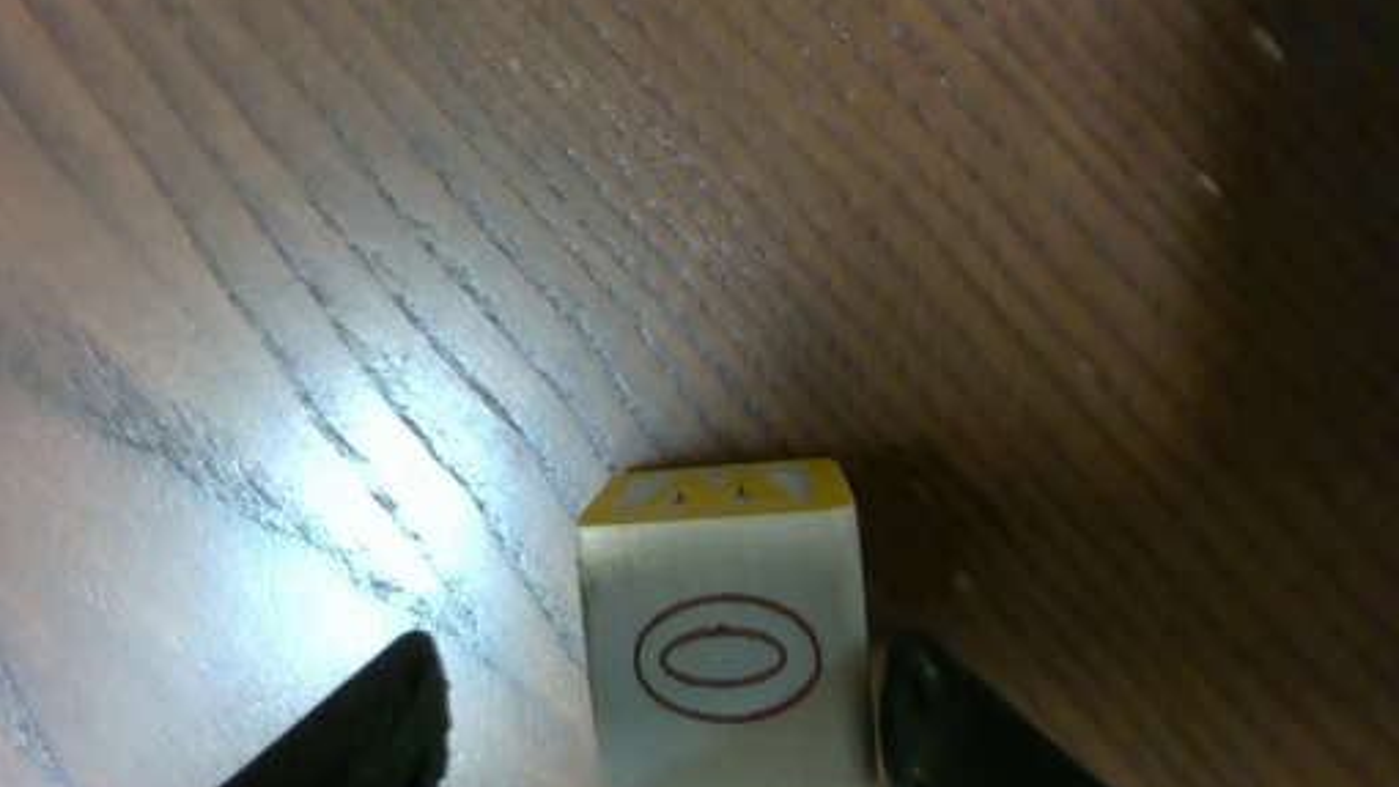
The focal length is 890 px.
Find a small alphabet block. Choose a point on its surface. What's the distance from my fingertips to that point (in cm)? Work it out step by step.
Where the fingertips would meet: pixel (645, 706), depth: about 9.5 cm
Small alphabet block: pixel (720, 560), depth: about 9.2 cm
Forward = object depth - fingertip depth = 9.2 - 9.5 = -0.3 cm
Right of the fingertips: about 0.8 cm
Down from the fingertips: about -1.6 cm
Straight-line distance = sqrt(forward^2 + right^2 + down^2) = sqrt((-0.3)^2 + 0.8^2 + (-1.6)^2) = 1.8 cm
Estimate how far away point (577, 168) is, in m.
0.120
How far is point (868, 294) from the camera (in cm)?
11.6
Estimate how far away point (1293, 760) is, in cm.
11.4
